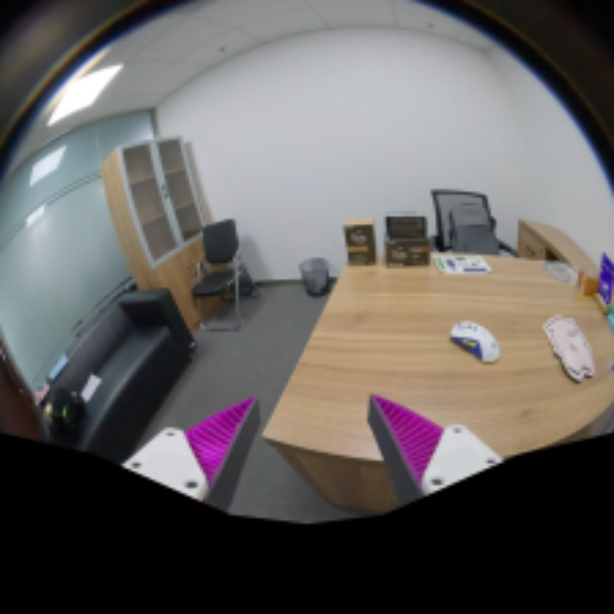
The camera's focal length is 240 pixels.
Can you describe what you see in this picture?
An office with a large wooden desk holding a few items, a black sofa, a glass-fronted cabinet, chairs and a waste bin by the wall.
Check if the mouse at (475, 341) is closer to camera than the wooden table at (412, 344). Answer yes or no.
yes
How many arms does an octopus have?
Eight
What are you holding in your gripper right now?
Nothing, it's open and empty
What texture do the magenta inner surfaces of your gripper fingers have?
Ridged, with parallel lines
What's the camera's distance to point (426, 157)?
140.3 centimetres.
